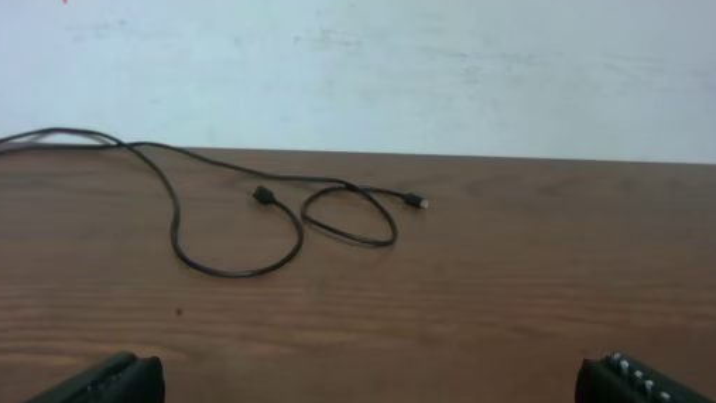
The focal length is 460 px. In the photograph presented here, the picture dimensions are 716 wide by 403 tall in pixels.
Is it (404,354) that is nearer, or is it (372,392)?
(372,392)

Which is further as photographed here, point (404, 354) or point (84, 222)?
point (84, 222)

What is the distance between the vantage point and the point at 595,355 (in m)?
0.34

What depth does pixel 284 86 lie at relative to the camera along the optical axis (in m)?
0.58

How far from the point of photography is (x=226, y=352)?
12.19 inches

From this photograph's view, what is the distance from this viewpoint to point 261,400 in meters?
0.28

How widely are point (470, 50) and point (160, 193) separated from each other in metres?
0.41

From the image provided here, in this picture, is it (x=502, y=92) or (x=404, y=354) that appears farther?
(x=502, y=92)

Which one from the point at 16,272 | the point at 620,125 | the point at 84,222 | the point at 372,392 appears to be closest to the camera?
the point at 372,392

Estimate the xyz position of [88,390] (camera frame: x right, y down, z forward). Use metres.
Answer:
(-0.044, 0.031, 0.074)

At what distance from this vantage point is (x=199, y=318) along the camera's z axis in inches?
13.18

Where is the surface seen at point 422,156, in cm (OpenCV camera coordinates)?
(9.1, -6.3, 64.0)

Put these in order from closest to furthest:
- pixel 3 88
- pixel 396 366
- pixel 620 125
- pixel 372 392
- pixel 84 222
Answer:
pixel 372 392, pixel 396 366, pixel 84 222, pixel 3 88, pixel 620 125

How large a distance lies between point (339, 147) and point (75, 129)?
1.051 ft

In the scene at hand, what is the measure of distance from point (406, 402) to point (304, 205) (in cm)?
24.9

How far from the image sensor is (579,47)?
0.61 metres

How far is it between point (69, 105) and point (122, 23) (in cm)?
11.8

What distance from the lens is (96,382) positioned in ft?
0.25

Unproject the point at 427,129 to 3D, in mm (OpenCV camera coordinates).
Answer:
(95, -98, 631)

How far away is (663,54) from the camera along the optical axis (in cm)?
63.7

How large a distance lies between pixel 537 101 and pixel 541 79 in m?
0.03

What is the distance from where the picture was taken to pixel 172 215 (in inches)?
17.72

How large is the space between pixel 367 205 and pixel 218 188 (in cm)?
16.4
